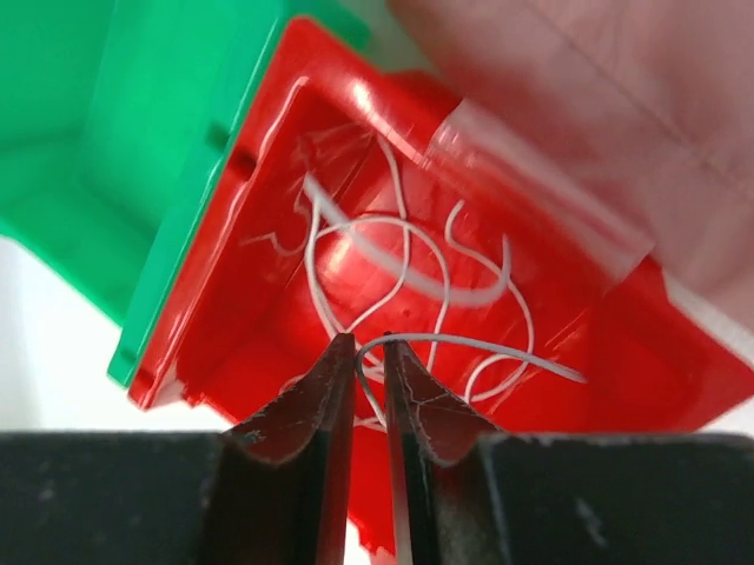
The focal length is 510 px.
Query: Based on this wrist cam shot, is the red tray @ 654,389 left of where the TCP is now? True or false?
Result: False.
